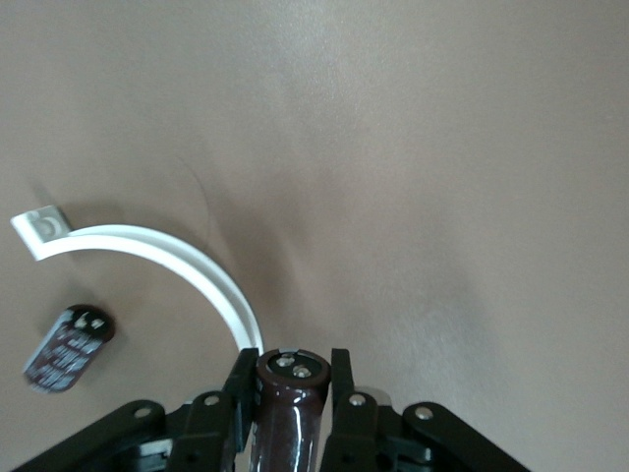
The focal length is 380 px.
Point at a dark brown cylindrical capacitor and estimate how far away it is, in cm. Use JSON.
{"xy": [293, 378], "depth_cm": 13.9}
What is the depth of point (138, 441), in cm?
10.2
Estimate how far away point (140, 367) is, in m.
0.242
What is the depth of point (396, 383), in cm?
23.6
